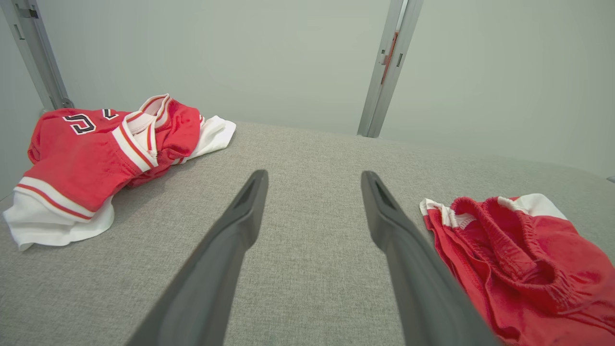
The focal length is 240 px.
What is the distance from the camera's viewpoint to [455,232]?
0.239 metres

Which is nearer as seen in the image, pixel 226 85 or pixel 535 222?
pixel 535 222

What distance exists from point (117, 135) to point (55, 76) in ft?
2.569

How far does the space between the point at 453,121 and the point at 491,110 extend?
11.4 centimetres

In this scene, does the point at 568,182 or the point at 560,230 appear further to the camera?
the point at 568,182

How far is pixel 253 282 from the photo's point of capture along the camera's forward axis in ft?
0.619

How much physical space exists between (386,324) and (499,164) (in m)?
0.417

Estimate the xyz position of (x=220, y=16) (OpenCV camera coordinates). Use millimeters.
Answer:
(-225, -389, 604)

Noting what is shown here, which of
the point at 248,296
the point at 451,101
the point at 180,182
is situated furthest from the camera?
the point at 451,101

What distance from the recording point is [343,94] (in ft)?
2.300

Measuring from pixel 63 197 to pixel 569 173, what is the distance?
79.7 cm

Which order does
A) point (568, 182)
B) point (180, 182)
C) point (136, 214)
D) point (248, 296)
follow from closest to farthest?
point (248, 296) < point (136, 214) < point (180, 182) < point (568, 182)

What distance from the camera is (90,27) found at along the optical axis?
0.624 m

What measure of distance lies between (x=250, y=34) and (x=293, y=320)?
66.6 cm

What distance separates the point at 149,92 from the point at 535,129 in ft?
4.077

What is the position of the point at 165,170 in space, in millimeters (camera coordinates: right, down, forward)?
(-169, 6, 278)

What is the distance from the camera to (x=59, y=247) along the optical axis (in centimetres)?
19.4

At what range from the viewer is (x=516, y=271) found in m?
0.185

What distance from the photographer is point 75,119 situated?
0.272 meters

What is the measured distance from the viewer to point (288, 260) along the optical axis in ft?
0.681

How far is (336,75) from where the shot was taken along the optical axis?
2.207 ft

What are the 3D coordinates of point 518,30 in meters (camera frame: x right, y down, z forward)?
(0.558, -0.357, 0.588)
